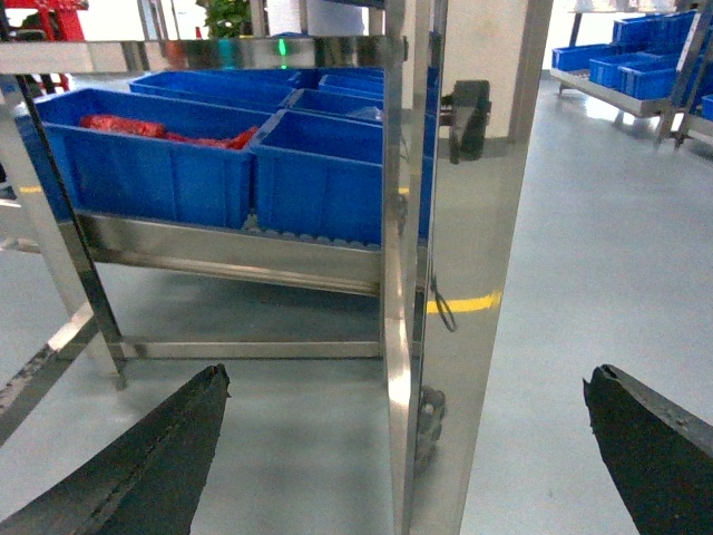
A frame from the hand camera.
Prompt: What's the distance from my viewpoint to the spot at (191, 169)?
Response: 85.6 cm.

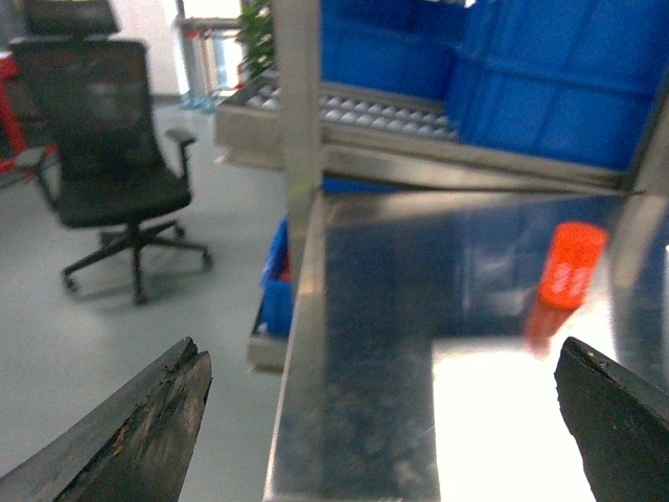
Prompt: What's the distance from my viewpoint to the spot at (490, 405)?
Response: 34.5 cm.

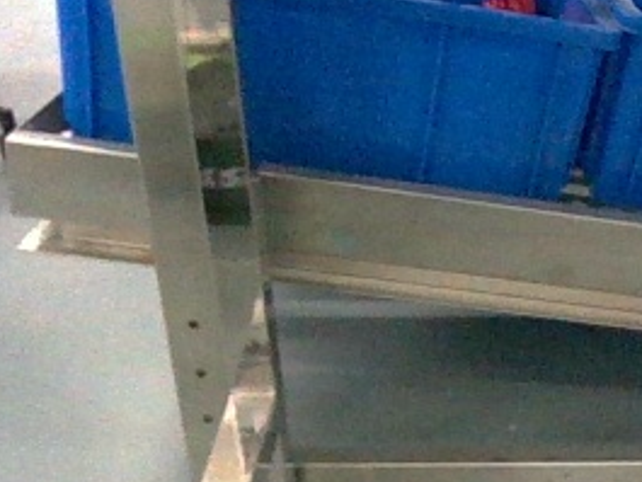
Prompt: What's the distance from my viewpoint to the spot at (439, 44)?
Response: 82.5 cm.

